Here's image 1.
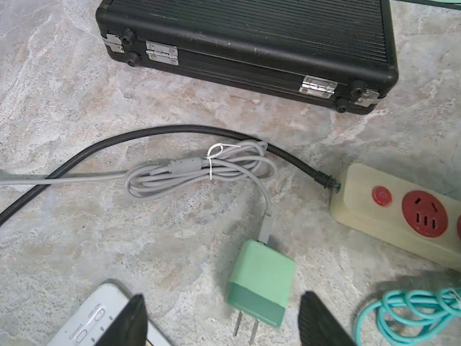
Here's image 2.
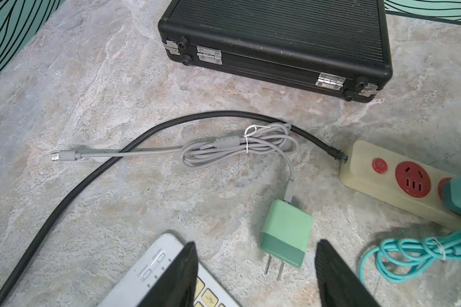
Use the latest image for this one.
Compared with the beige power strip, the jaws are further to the left in the image.
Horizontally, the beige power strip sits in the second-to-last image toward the right.
